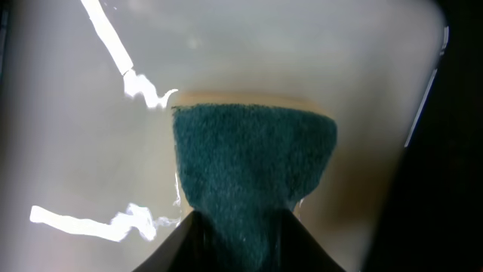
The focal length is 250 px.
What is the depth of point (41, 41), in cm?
9.4
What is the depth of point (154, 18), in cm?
9.6
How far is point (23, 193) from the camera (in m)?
0.102
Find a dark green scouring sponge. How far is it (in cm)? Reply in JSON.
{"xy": [253, 149], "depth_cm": 7.6}
